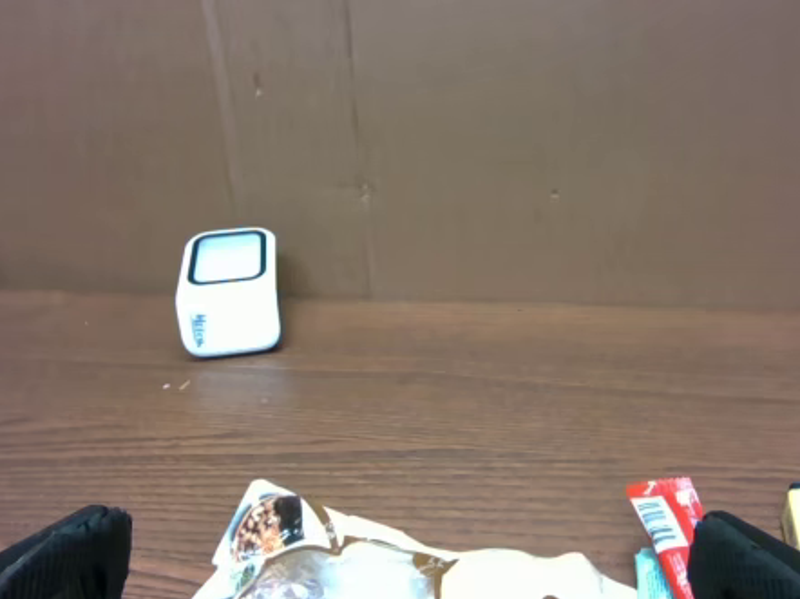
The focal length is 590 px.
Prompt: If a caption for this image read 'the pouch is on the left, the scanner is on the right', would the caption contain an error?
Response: yes

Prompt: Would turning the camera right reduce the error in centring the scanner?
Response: no

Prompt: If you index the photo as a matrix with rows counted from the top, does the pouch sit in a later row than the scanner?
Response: yes

